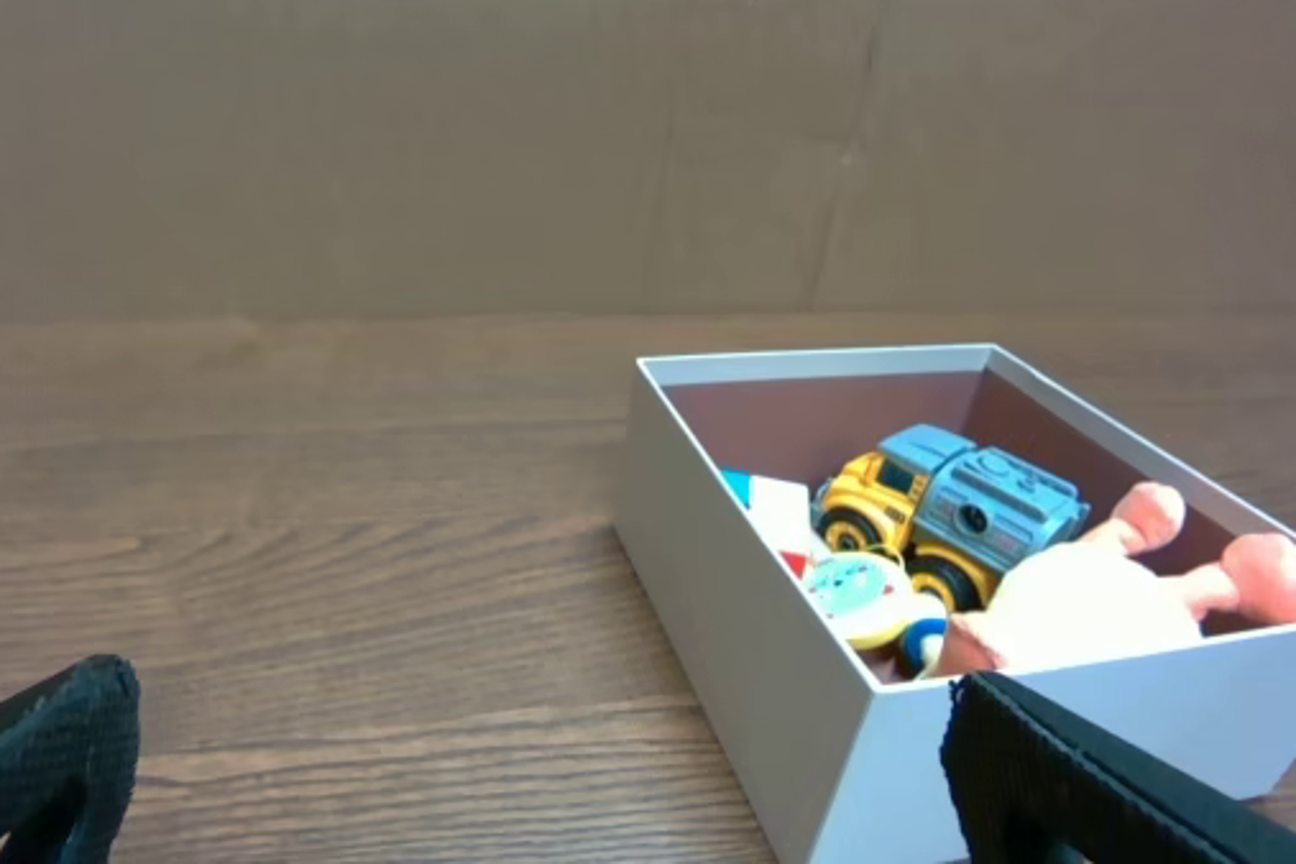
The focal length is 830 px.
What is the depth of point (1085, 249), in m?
0.708
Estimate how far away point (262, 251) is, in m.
0.560
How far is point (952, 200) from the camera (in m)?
0.656
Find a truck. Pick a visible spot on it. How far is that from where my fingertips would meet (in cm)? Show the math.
Where the fingertips would meet: pixel (538, 701), depth ≈ 9.5 cm
Truck: pixel (939, 497), depth ≈ 34.4 cm
Ahead = object depth − fingertip depth = 34.4 − 9.5 = 24.9 cm
Right of the fingertips ≈ 16.4 cm
Down from the fingertips ≈ 0.4 cm
Straight-line distance = √(ahead² + right² + down²) = √(24.9² + 16.4² + 0.4²) = 29.8 cm
